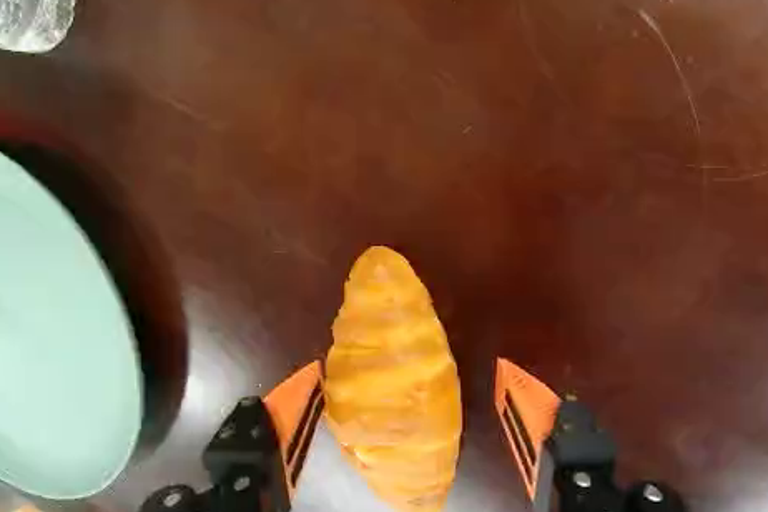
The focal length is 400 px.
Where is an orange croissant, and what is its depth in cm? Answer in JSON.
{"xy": [391, 386], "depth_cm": 16.7}
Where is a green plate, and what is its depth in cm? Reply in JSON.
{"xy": [4, 321], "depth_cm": 26.2}
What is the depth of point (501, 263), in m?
0.180
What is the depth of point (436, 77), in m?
0.165
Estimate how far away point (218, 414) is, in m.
0.248
